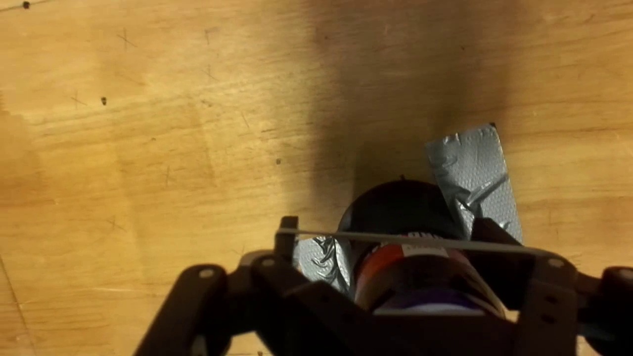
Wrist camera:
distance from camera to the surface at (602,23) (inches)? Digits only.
8.9
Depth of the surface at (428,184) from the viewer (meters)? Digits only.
0.263
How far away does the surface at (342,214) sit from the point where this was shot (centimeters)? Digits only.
27.7
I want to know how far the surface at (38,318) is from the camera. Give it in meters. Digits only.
0.335
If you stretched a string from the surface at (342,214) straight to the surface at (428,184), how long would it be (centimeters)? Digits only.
6.7
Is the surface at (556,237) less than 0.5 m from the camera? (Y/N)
Y
